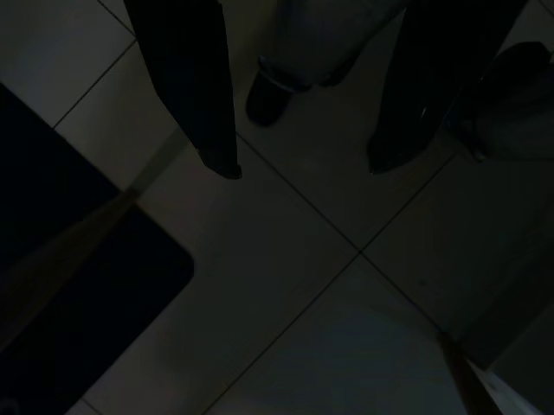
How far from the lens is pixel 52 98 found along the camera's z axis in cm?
63.4

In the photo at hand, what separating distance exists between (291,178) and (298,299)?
0.24m

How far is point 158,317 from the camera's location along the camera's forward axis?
26.49 inches

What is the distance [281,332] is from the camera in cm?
68.3

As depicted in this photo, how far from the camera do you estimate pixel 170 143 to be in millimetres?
647

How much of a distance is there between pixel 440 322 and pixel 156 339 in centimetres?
56.4

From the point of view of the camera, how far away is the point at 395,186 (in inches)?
26.27

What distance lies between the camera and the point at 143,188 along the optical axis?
0.65 meters

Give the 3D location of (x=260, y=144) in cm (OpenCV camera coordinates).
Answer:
(-3.4, -12.7, 65.4)

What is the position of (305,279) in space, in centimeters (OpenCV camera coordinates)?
(5.3, 13.3, 67.5)

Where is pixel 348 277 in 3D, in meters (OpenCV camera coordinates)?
(0.138, 0.130, 0.676)

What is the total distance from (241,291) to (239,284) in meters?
0.02

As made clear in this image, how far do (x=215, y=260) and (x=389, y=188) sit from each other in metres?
0.36

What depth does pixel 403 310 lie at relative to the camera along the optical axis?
68.2 centimetres

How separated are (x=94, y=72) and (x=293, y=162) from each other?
40.3 cm

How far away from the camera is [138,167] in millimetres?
648

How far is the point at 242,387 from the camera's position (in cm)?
69.0

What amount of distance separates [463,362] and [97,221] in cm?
61.2
